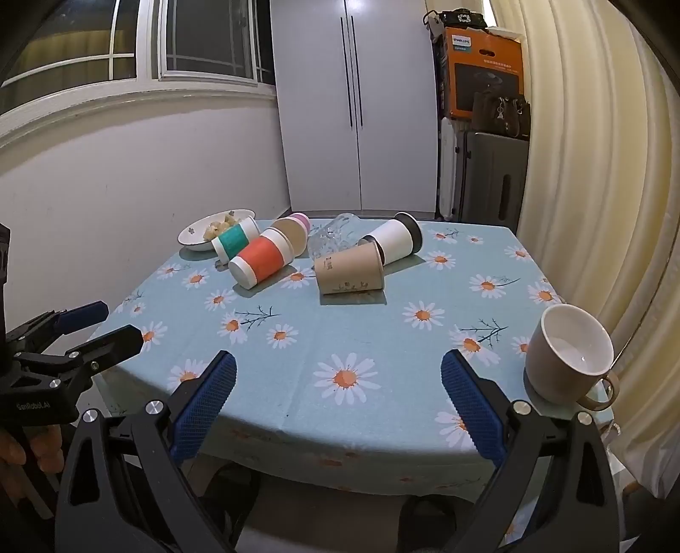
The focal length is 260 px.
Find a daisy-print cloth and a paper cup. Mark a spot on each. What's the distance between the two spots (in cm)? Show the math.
Daisy-print cloth: at (338, 398), depth ≈ 23.8 cm
Paper cup: at (355, 269), depth ≈ 34.0 cm
Difference in the image plane ≈ 13.2 cm
Depth difference = 34.0 − 23.8 = 10.2 cm
Straight-line distance = √(difference in the image plane² + depth difference²) = √(13.2² + 10.2²) = 16.7 cm
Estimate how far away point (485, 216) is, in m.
1.076
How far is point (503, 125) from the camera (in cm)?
83.4
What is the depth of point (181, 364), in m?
0.279
